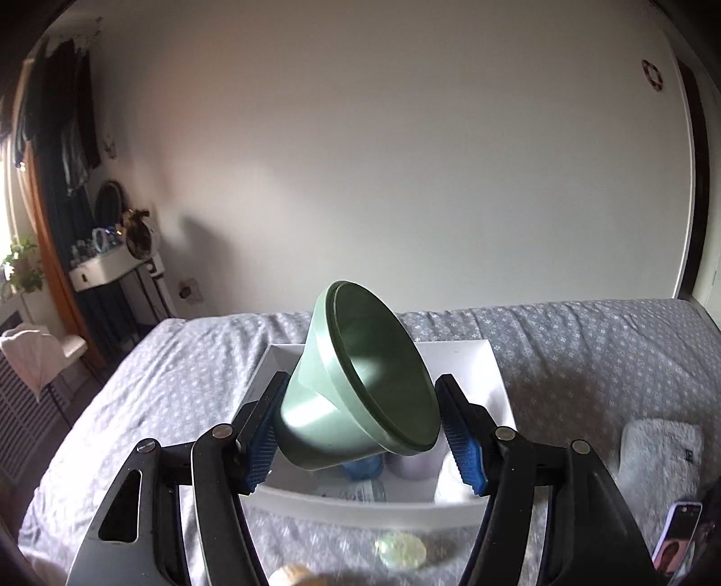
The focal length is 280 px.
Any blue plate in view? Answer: no
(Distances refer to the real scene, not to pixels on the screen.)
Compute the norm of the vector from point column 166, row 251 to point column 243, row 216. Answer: 58.1 cm
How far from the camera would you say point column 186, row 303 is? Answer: 140.6 cm
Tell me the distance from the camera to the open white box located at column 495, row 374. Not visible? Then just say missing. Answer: 28.9 cm
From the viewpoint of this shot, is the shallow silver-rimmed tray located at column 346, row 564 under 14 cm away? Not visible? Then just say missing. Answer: missing
